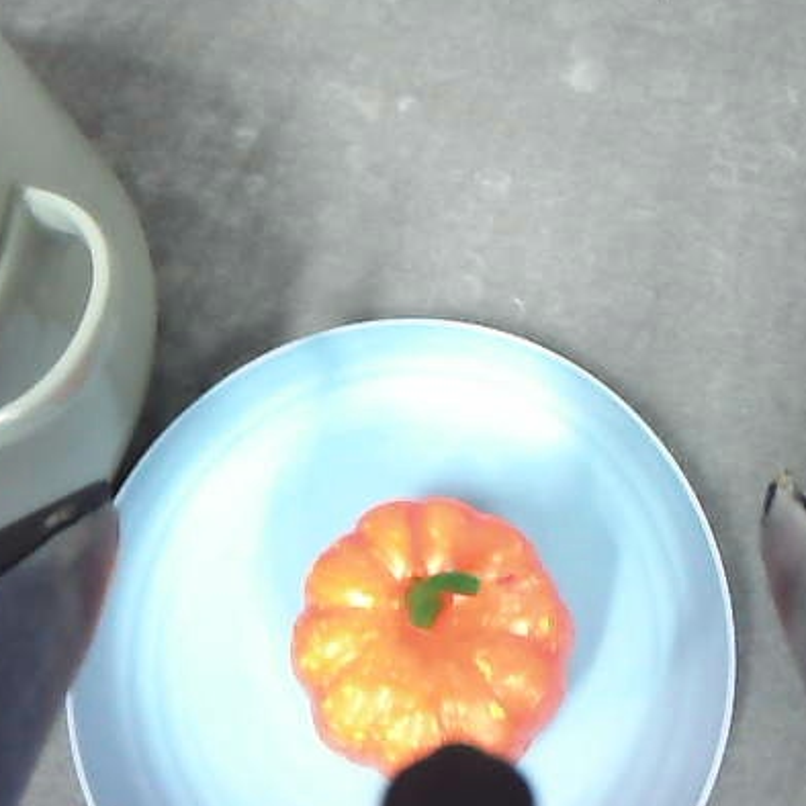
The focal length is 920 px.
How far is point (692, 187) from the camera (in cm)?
35.5
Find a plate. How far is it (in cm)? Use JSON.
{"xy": [352, 418], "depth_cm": 32.3}
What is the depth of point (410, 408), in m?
0.323
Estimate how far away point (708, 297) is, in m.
0.335
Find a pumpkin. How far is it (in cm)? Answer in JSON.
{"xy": [434, 627], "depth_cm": 24.4}
